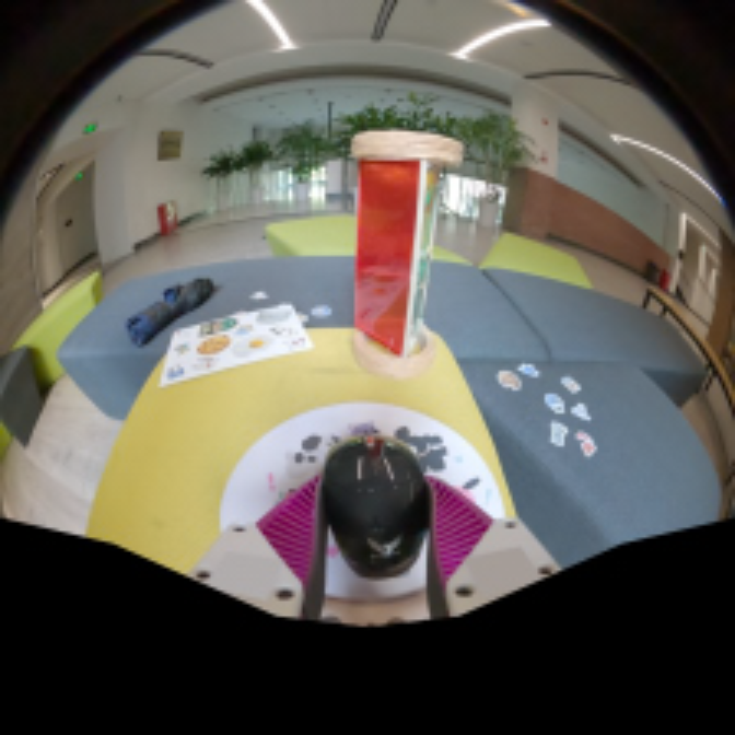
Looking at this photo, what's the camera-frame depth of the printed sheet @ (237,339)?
37.5 cm.
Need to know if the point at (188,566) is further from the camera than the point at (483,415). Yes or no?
No.
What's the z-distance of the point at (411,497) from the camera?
11.8 cm.
